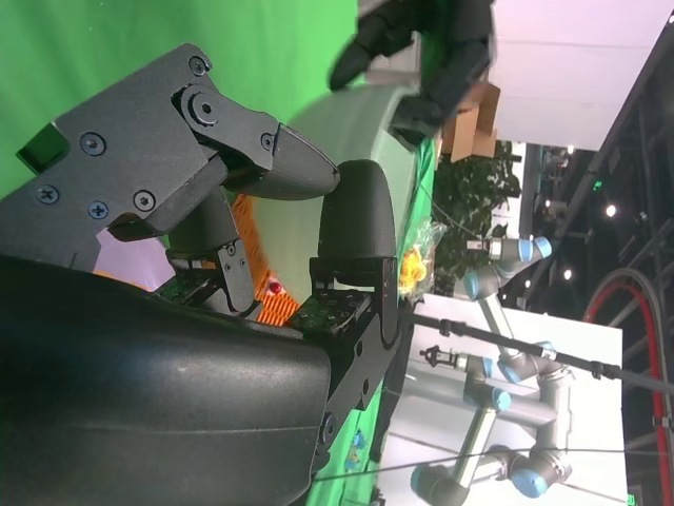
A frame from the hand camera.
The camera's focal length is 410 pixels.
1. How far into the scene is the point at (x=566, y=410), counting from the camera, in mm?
about 1528 mm
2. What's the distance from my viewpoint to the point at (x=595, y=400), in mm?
about 1701 mm
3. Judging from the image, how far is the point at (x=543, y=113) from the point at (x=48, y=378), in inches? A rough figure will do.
about 127 in
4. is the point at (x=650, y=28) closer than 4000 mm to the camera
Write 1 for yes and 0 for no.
1
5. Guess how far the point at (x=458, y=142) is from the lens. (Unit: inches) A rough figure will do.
about 105 in
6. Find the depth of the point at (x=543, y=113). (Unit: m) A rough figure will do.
about 2.78 m
